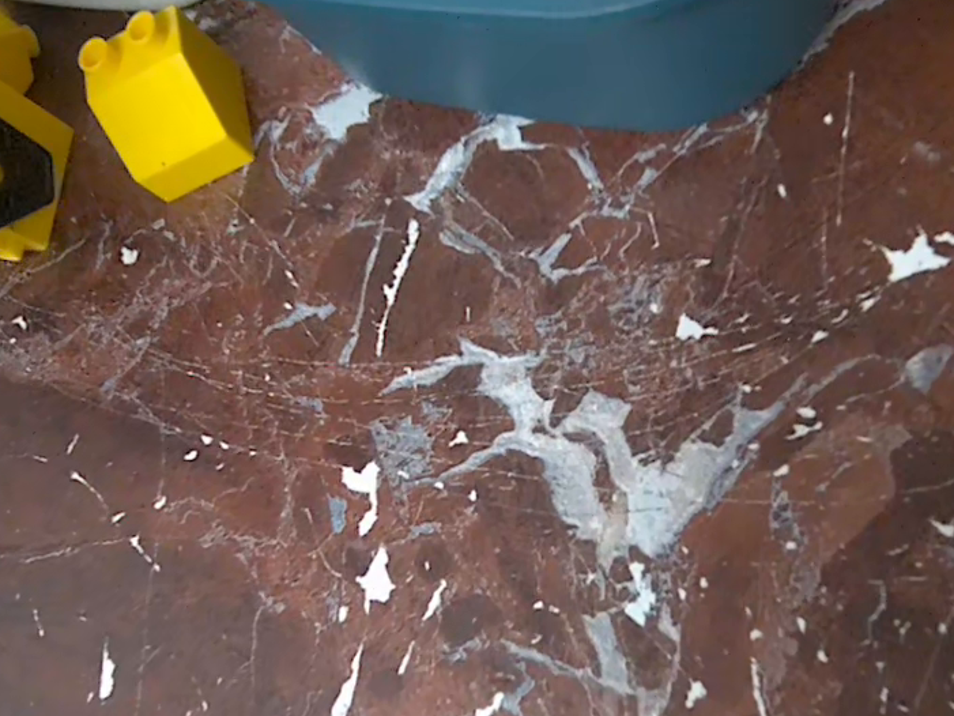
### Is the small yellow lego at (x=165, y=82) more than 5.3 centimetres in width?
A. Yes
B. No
B

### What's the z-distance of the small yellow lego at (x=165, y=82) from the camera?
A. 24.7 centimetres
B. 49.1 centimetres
A

